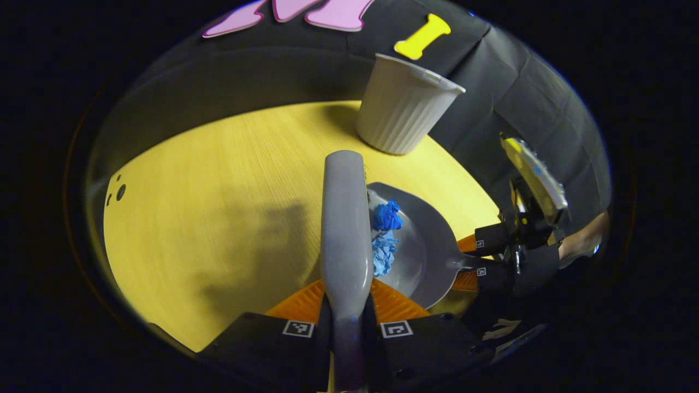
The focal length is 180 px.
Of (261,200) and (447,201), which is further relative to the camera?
(447,201)

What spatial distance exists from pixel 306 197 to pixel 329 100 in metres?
0.41

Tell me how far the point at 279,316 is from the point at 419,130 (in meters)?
0.39

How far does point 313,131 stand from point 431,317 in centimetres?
42.1

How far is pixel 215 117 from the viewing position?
0.30 metres

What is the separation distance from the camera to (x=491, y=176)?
0.66 m

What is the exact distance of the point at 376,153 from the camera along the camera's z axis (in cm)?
38.0

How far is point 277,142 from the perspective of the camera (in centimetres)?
32.7

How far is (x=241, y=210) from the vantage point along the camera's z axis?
231 mm

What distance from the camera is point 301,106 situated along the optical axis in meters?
0.43

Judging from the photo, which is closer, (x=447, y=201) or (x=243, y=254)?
(x=243, y=254)

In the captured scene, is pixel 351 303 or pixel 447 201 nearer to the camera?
pixel 351 303

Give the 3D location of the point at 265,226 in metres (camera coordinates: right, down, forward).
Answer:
(-0.121, 0.043, 0.229)

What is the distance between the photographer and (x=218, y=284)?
0.16 m

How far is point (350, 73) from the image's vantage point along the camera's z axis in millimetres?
379

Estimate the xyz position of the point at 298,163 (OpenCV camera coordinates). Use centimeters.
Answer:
(-9.4, -7.8, 31.2)

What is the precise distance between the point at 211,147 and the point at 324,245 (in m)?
0.36

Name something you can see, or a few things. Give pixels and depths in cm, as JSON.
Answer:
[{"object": "small broom", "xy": [343, 218], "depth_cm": 11.8}]
